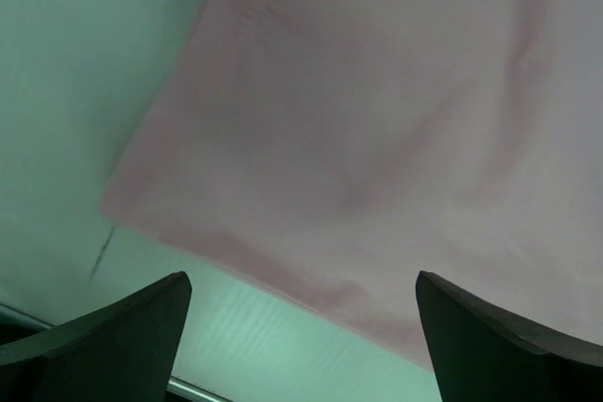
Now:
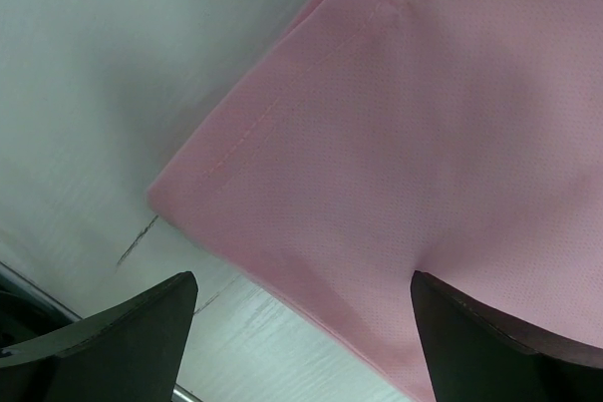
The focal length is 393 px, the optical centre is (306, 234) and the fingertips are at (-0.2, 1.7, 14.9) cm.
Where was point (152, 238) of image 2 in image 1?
[116, 247]
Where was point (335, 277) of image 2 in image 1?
[265, 246]
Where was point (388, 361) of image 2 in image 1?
[324, 305]
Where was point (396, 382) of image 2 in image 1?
[335, 320]
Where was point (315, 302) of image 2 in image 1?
[254, 269]
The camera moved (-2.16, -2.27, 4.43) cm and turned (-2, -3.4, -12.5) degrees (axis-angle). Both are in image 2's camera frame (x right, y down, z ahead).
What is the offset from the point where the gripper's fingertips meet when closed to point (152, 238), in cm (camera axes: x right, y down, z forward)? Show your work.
Same point in image 1: (116, 247)
Lens distortion: small
With the camera's turn undone = (116, 247) rotated by (2, 3.4, 12.5) degrees = (147, 195)
Shift in y = 195 - 238 = -43 px
Pixels from centre = 195 - 234 = -39 px
Depth = (focal length * move down - pixels from centre * move ahead) / shift = (393 * (-2.27) - (-39) * 4.43) / (-43) = (-892.11 - (-172.77)) / (-43) = -719.34 / (-43) = 16.7 cm
Right of the camera = (x - centre x) * depth / focal length = (152 - 306) * 16.7 / 393 = -6.5 cm
Down from the camera = (y - centre y) * depth / focal length = (238 - 234) * 16.7 / 393 = 0.2 cm
Offset = (right, down, depth) - fingertips = (-6.5, 0.2, 16.7) - (-0.2, 1.7, 14.9) = (-6.3, -1.5, 1.8) cm
Is that point where the fingertips would close? no
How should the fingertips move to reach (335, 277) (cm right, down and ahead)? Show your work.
Same point in image 1: (265, 246)
Lens distortion: small
With the camera's turn undone = (265, 246) rotated by (2, 3.4, 12.5) degrees = (288, 226)
Shift in y = 226 - 277 = -51 px
Pixels from centre = 226 - 234 = -8 px
Depth = (focal length * move down - pixels from centre * move ahead) / shift = (393 * (-2.27) - (-8) * 4.43) / (-51) = (-892.11 - (-35.44)) / (-51) = -856.67 / (-51) = 16.8 cm
Right of the camera = (x - centre x) * depth / focal length = (335 - 306) * 16.8 / 393 = 1.2 cm
Down from the camera = (y - centre y) * depth / focal length = (277 - 234) * 16.8 / 393 = 1.8 cm
Offset = (right, down, depth) - fingertips = (1.2, 1.8, 16.8) - (-0.2, 1.7, 14.9) = (1.4, 0.1, 1.9) cm
Is that point where the fingertips would close? maybe
